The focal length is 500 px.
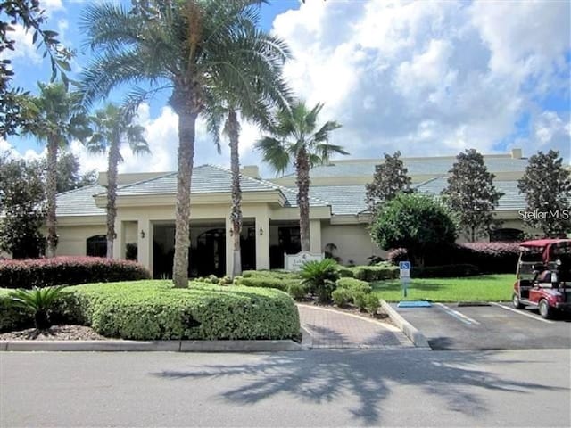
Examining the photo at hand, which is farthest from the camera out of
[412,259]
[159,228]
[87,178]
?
[87,178]

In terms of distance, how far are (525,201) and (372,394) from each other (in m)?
25.9

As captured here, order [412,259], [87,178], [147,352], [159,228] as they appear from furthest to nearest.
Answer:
[87,178] → [159,228] → [412,259] → [147,352]

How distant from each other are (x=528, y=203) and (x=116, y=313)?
77.7 ft

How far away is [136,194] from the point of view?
24.1 m

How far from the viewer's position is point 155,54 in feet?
38.1

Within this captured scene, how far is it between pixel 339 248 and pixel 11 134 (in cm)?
2526

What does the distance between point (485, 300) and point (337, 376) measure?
1021cm

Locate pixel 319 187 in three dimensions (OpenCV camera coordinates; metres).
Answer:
(2.35, -1.80, 34.50)

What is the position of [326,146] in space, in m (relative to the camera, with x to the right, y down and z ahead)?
(1.92, -3.12, 23.34)

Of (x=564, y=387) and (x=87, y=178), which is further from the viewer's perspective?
(x=87, y=178)

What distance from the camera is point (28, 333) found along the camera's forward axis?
9.82 m

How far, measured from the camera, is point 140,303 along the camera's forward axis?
9547 mm

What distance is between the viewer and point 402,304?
48.6ft

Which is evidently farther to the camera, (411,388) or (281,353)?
(281,353)

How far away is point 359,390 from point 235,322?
355 cm

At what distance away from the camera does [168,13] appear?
11109mm

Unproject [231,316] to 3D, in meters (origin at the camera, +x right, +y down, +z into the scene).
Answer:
(-1.00, 1.89, 9.34)

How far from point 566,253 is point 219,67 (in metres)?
9.90

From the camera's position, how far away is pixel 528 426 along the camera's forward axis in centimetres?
507

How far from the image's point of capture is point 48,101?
2358 centimetres

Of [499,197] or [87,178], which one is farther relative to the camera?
[87,178]

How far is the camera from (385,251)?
27.4 meters
